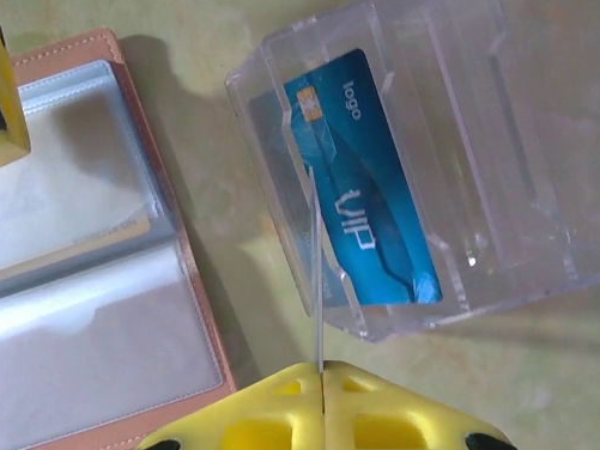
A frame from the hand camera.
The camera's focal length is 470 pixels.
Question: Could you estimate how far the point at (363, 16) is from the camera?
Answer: Roughly 13.5 centimeters

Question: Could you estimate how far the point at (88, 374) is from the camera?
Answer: Roughly 18.9 centimeters

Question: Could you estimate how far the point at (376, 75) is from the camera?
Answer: Roughly 13.8 centimeters

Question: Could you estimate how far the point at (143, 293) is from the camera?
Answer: Roughly 18.5 centimeters

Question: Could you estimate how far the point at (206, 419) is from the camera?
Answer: Roughly 7.1 centimeters

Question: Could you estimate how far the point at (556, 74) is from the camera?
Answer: Roughly 18.6 centimeters

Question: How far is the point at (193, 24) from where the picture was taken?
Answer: Roughly 18.0 centimeters

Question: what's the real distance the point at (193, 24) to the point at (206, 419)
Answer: Roughly 15.6 centimeters

